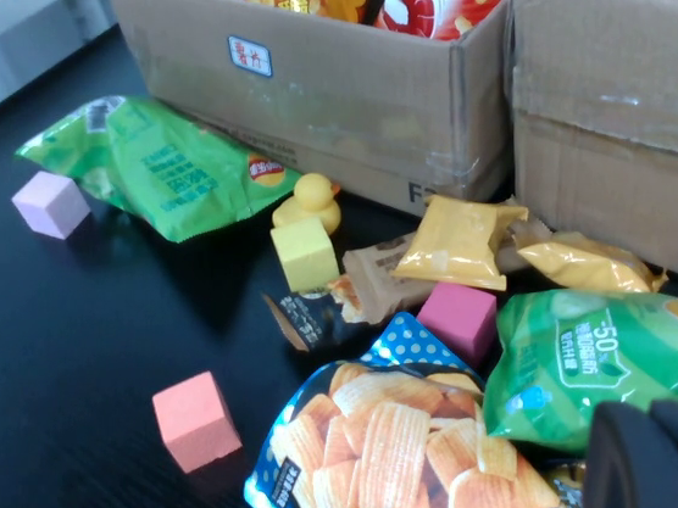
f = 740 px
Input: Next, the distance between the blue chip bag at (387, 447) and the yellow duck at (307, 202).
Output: approximately 22.3 cm
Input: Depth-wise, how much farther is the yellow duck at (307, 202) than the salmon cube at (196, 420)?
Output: approximately 12.3 cm
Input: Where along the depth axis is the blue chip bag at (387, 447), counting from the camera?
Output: approximately 37.0 cm
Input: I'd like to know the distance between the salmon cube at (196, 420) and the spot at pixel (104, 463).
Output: approximately 7.7 cm
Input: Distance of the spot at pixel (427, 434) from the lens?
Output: approximately 36.6 cm
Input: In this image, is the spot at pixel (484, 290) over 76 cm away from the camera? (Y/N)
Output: N
